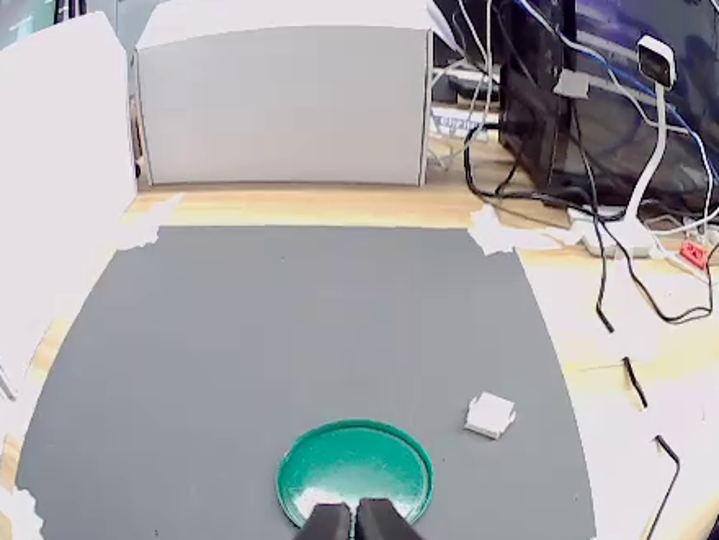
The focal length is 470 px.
(1) Can you tell me which is farther away, the spot at pixel (531, 30) or the green lid at pixel (357, 465)?
Solution: spot at pixel (531, 30)
(2) Estimate depth: the white terminal at pixel (491, 416). (in centimetres) Number only.
Solution: 25.7
(3) Depth estimate for the spot at pixel (386, 4), please. (in centimetres) Number only.
Solution: 41.7
